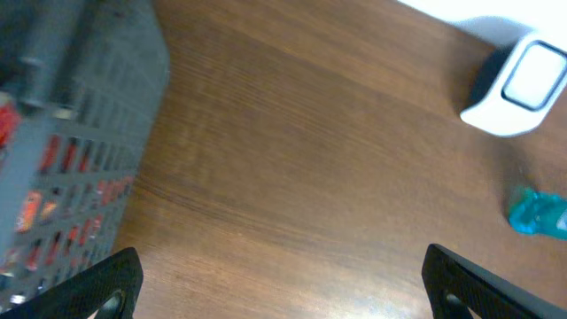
The depth of the bottle located at (538, 213) is 17.3 in.
The depth of the spot at pixel (159, 291) is 15.9 in.
The depth of the scanner located at (519, 89) is 15.8 in.
The depth of the spot at pixel (514, 161) is 18.8 in.
The depth of the spot at pixel (109, 284) is 3.0 in.
